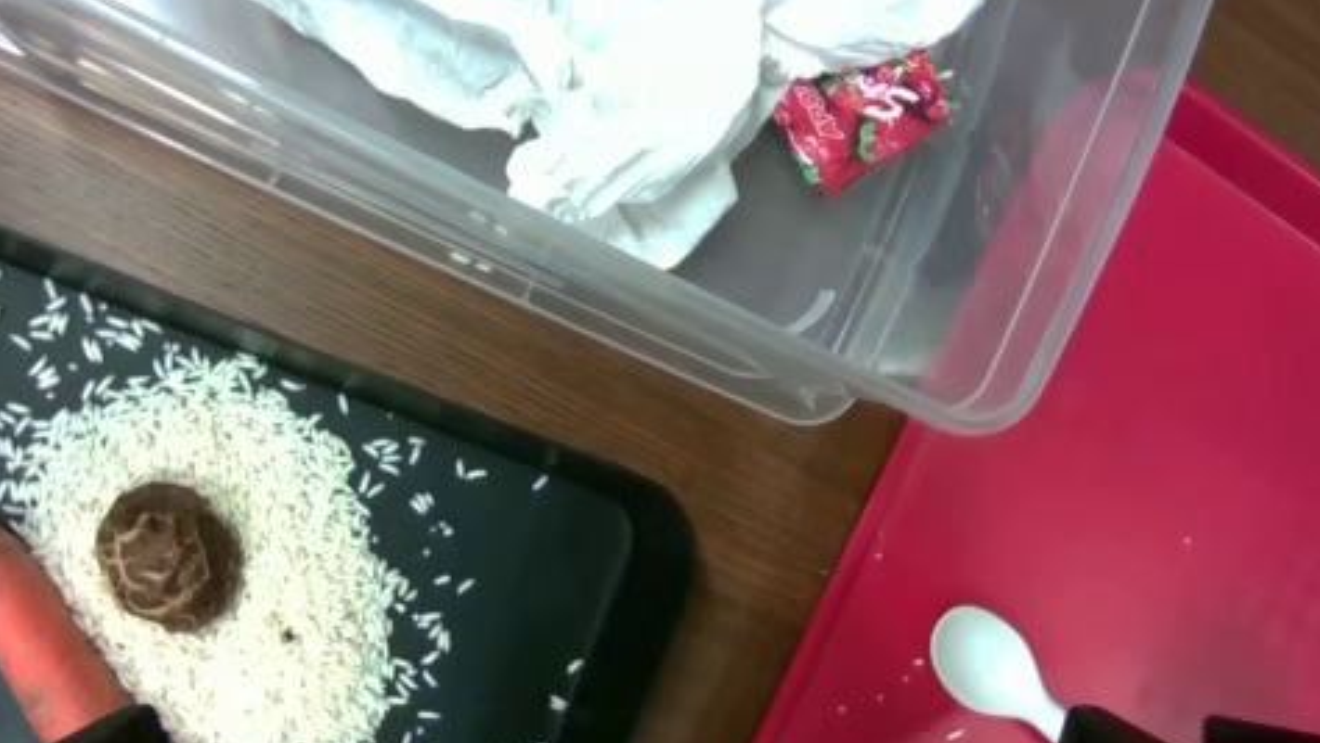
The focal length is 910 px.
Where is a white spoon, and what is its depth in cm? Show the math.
Position in the image: (987, 666)
Endpoints: (981, 714), (1020, 635)
Span in the image = sqrt((1020 - 981)^2 + (714 - 635)^2) = 88 px
Physical span: about 3.3 cm
Depth = focal length * physical span / span in the image = 910 * 3.3 / 88 = 34.1 cm
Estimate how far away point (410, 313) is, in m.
0.289
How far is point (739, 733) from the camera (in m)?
0.320
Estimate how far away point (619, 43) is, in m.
0.268
